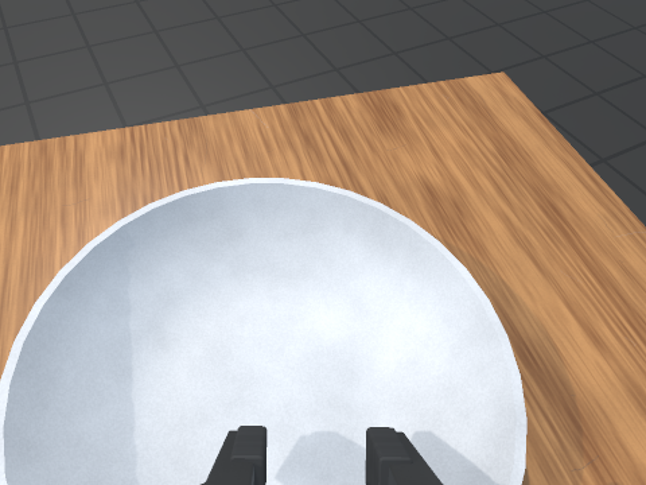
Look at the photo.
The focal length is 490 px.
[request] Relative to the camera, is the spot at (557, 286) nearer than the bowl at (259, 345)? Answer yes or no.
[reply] no
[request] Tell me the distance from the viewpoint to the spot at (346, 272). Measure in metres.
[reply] 0.196 m or so.
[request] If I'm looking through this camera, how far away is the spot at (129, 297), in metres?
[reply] Estimated at 0.177 m.
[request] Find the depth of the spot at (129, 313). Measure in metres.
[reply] Around 0.176 m.
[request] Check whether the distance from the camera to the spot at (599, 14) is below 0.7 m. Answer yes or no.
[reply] yes
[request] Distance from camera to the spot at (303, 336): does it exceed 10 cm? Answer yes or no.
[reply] yes
